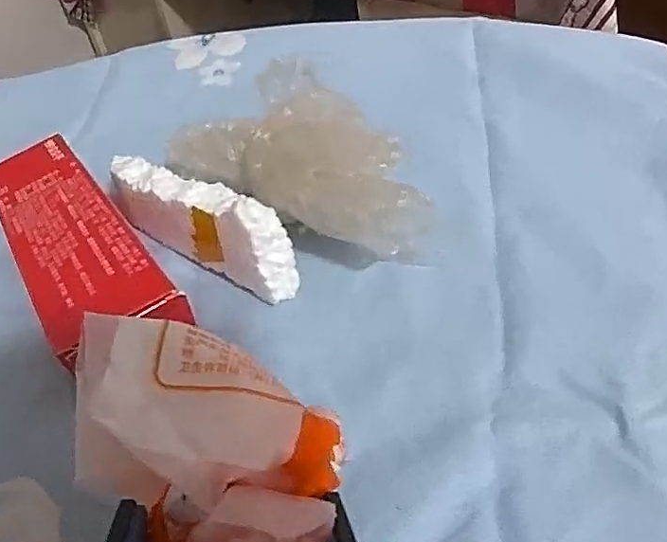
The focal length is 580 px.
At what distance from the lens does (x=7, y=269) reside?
0.214 metres

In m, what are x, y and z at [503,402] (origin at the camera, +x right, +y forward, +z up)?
(0.047, 0.152, -0.034)

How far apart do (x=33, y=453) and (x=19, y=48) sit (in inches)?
58.96

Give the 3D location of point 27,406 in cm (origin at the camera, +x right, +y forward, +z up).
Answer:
(-9.7, 16.4, -4.2)

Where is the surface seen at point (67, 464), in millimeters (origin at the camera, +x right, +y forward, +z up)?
(-76, 148, -55)

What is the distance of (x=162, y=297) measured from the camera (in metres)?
0.161

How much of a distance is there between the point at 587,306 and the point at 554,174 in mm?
68

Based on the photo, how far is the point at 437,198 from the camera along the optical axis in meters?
0.216

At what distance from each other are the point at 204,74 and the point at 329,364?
0.200m

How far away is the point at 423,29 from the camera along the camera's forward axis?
298 mm

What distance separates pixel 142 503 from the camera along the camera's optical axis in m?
0.107

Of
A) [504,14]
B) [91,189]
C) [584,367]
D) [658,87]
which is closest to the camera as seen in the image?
[584,367]

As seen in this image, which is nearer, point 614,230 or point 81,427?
point 81,427

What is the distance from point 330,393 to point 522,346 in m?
0.058

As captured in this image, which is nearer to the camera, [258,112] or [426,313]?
[426,313]

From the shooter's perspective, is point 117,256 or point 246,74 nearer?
point 117,256

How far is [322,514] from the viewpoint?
104 millimetres

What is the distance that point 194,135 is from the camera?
0.219 m

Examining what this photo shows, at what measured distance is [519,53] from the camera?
0.915ft

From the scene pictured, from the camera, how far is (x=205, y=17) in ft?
4.140

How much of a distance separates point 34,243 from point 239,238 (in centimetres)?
7.6

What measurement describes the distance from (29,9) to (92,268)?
147.3cm

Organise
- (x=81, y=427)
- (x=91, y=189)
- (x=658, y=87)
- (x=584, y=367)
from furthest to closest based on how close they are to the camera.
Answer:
1. (x=658, y=87)
2. (x=91, y=189)
3. (x=584, y=367)
4. (x=81, y=427)
